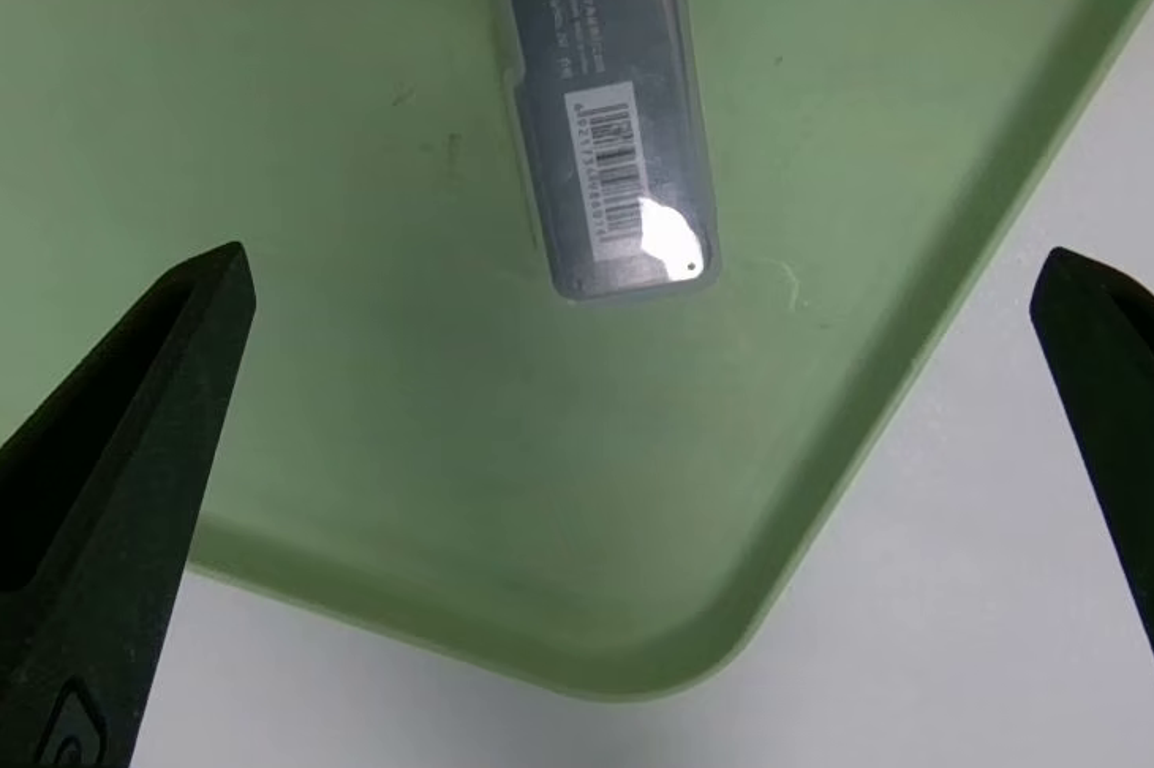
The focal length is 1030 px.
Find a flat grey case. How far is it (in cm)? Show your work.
Location: (606, 38)
Endpoints: (509, 29), (680, 3)
Size in pixels = sqrt((680 - 509)^2 + (29 - 3)^2) = 173 px
Physical size ≈ 3.1 cm
Distance = focal length * physical size / size in pixels = 1030 * 3.1 / 173 = 18.5 cm
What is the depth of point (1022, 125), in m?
0.21
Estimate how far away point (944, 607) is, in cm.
26.0
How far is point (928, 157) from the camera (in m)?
0.21
